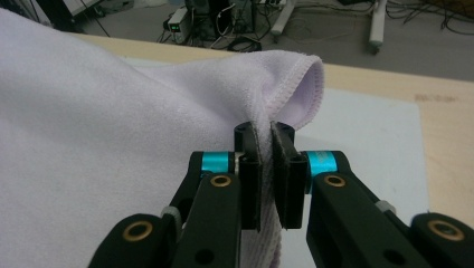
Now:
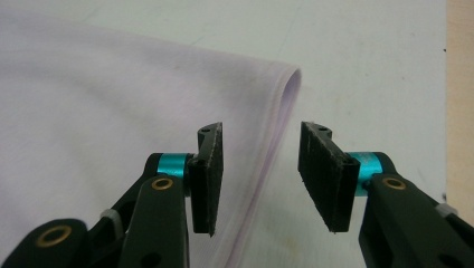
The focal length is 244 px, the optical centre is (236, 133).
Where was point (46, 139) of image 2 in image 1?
out of view
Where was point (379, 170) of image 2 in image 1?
on the gripper
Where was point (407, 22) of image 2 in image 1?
[387, 173]
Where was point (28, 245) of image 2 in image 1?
on the gripper
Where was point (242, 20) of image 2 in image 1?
hidden
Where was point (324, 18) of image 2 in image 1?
hidden
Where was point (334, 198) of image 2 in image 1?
on the gripper
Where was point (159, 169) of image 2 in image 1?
on the gripper
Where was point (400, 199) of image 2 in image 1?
on the gripper
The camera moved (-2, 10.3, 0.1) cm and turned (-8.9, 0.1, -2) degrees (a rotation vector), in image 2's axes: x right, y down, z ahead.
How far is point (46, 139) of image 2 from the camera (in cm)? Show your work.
Match in image 1: out of view, so can't triangulate
Depth: about 17.5 cm
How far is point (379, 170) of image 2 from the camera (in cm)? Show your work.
Match in image 1: it moves with the camera, so can't triangulate
Depth: about 7.4 cm
